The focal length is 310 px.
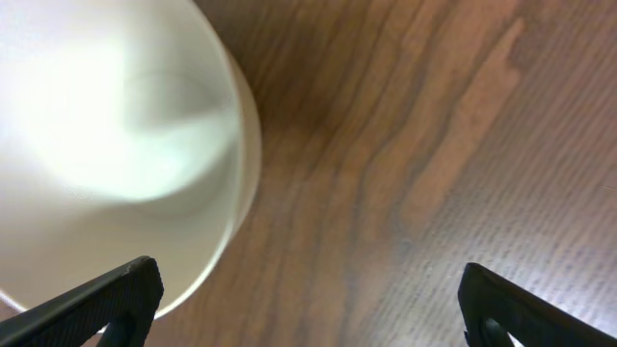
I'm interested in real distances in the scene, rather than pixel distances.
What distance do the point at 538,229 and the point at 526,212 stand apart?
1.0 centimetres

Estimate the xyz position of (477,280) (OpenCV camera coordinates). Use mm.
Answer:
(48, 30, 86)

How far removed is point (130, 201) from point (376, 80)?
0.170 meters

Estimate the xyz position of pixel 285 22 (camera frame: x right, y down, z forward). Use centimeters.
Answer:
(-1.1, -8.3, 17.3)

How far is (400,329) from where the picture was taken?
174mm

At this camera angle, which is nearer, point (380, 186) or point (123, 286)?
point (123, 286)

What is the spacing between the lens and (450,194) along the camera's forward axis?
6.40 inches

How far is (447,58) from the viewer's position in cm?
15.7

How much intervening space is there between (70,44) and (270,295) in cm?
18.2

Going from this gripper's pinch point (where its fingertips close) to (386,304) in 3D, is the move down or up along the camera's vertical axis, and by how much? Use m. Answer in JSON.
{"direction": "down", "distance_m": 0.039}

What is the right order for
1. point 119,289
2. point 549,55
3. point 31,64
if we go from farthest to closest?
point 31,64, point 549,55, point 119,289

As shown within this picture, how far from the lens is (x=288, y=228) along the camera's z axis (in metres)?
0.183

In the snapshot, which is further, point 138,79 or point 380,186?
point 138,79

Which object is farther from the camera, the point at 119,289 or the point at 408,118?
the point at 408,118

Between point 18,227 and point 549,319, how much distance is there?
0.234 meters

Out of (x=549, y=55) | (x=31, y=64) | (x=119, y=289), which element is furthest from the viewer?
(x=31, y=64)

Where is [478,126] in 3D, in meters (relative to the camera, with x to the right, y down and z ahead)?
(0.087, -0.023, 0.157)

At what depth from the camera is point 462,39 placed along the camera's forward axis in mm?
155

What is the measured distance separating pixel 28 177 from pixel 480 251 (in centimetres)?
25.6

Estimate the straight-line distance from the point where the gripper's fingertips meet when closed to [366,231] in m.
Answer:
0.086

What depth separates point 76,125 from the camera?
7.72 inches

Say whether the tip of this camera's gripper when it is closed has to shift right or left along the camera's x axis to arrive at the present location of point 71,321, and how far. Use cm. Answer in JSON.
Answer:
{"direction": "left", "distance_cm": 4.7}

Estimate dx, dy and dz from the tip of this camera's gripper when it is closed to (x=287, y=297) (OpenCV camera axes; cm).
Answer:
(-1.1, 4.0, 9.3)

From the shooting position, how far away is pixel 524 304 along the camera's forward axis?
6.8 cm

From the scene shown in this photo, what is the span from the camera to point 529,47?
14.9 centimetres

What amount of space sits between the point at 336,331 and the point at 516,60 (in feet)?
0.567

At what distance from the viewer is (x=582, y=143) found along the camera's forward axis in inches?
5.81
